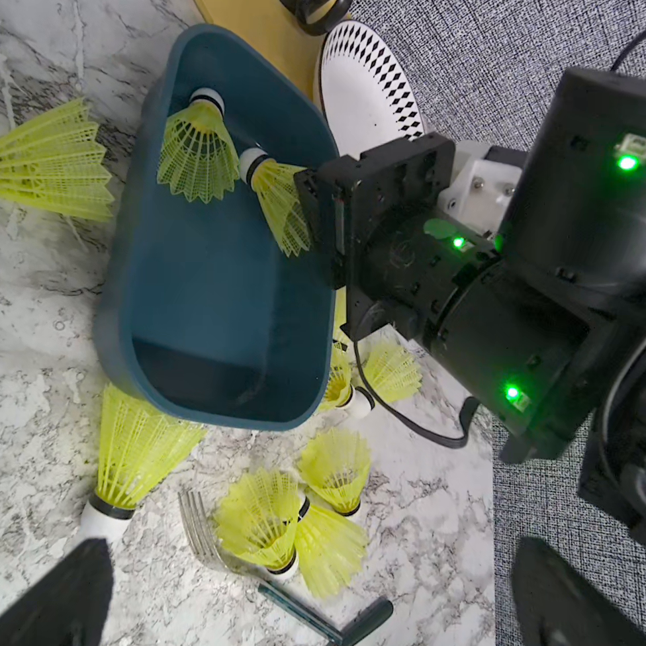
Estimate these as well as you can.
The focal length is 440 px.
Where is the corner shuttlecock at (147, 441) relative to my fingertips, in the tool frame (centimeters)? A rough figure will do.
Shift 8 centimeters to the left, 8 centimeters down and 12 centimeters forward.
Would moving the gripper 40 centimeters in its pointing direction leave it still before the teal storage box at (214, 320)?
No
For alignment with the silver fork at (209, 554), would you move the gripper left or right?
That's left.
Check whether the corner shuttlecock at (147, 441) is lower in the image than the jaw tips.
No.
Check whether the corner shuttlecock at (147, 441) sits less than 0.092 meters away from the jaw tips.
No
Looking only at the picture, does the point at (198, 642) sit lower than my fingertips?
Yes.
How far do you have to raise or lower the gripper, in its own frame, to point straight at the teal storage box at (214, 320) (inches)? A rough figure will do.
For the arm to point straight at the teal storage box at (214, 320), its up/down shift in the gripper's own frame is 3 inches down.
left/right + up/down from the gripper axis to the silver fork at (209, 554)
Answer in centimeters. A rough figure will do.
The alignment correction needed for the silver fork at (209, 554) in the gripper frame is 7 centimeters to the left and 20 centimeters down.
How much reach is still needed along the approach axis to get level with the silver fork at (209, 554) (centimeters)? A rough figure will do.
14 centimeters forward.
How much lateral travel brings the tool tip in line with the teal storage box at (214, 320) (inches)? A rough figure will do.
Maybe 3 inches to the left.
